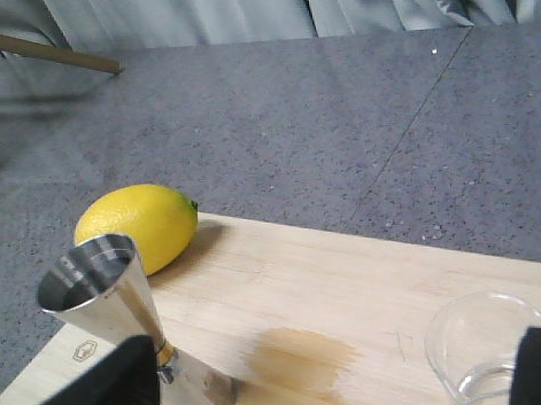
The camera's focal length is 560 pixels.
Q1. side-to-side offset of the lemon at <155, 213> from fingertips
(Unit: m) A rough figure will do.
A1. left by 0.12 m

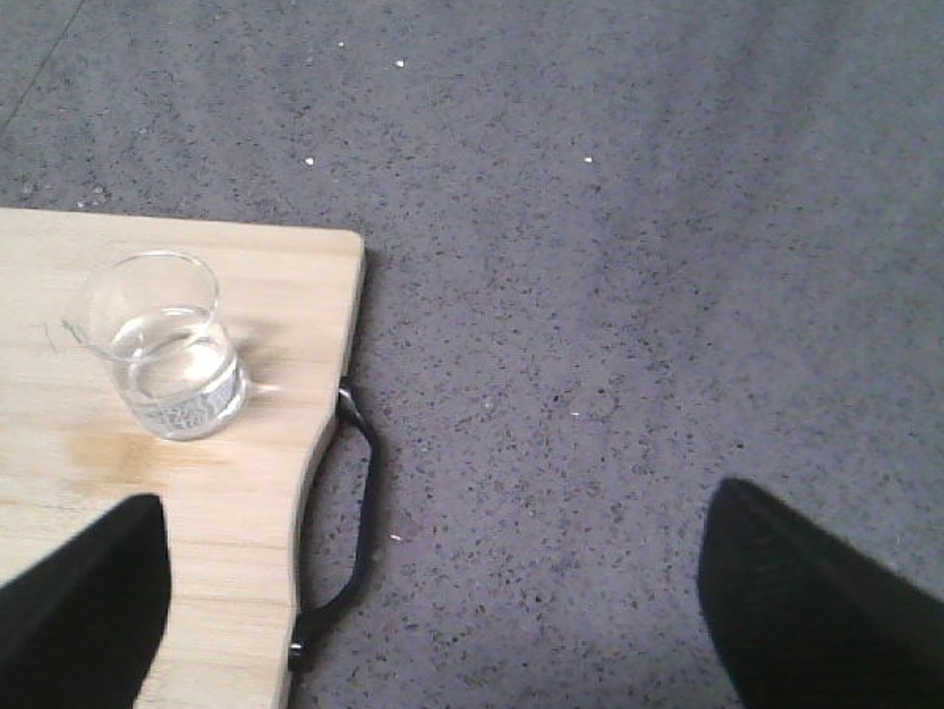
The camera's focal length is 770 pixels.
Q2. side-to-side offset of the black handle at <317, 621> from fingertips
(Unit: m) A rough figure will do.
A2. left by 0.04 m

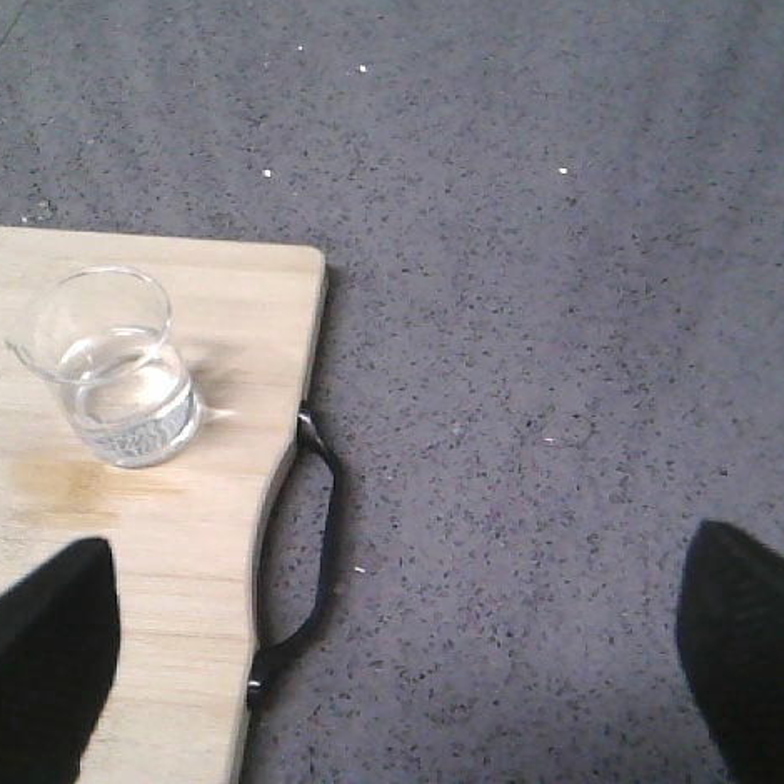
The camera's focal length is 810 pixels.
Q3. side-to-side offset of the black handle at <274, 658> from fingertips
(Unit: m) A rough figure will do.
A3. left by 0.04 m

